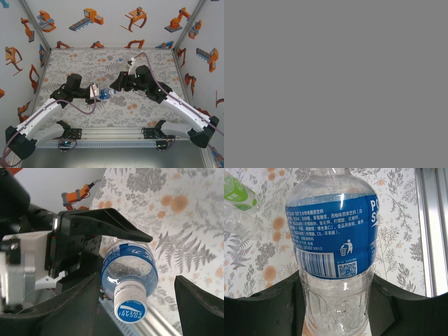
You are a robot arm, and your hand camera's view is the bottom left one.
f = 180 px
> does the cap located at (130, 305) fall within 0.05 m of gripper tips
yep
